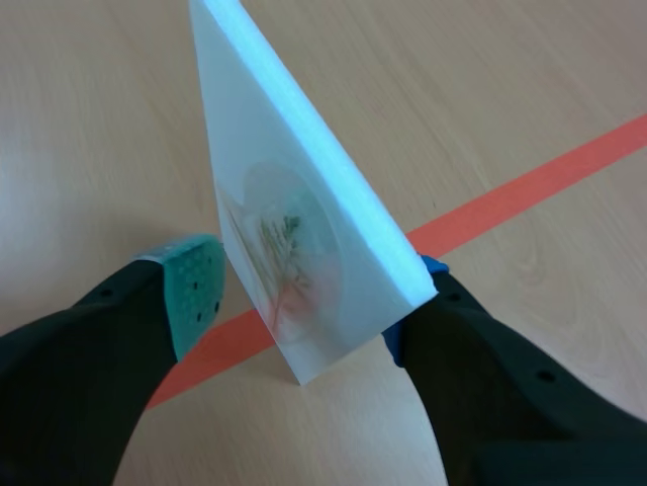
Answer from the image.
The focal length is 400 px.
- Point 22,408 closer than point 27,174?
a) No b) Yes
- b) Yes
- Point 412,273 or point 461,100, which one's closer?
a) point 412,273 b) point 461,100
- a) point 412,273
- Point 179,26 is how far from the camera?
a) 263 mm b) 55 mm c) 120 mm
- a) 263 mm
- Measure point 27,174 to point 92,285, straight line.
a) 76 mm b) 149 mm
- a) 76 mm
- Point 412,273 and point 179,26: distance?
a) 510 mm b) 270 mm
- b) 270 mm
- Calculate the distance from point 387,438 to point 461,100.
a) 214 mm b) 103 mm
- a) 214 mm
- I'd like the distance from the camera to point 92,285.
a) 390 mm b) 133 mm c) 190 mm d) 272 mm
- c) 190 mm
